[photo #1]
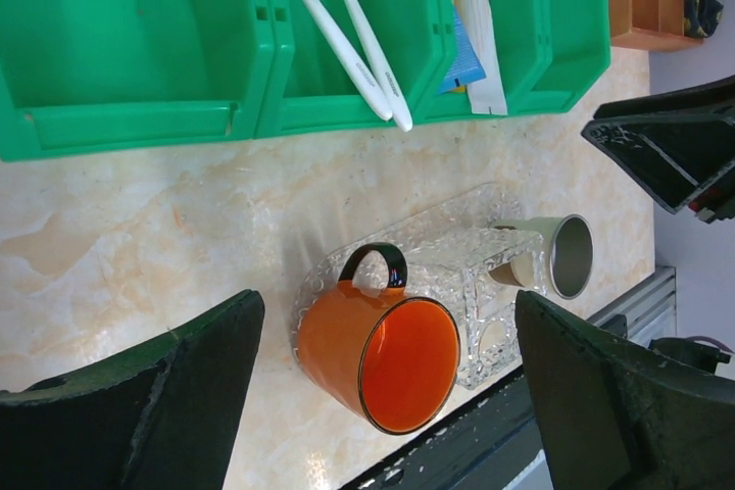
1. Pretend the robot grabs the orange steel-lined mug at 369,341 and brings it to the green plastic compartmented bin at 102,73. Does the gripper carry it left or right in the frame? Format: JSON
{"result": "left"}
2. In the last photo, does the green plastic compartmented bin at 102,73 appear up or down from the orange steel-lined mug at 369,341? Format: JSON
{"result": "up"}
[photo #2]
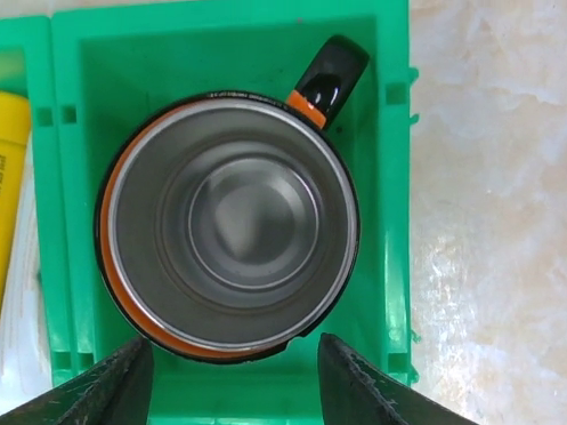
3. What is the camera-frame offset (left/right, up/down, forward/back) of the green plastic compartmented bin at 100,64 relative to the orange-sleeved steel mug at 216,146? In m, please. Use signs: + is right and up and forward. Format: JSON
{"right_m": -0.044, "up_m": 0.035, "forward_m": 0.016}
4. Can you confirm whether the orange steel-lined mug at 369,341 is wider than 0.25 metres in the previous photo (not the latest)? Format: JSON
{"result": false}
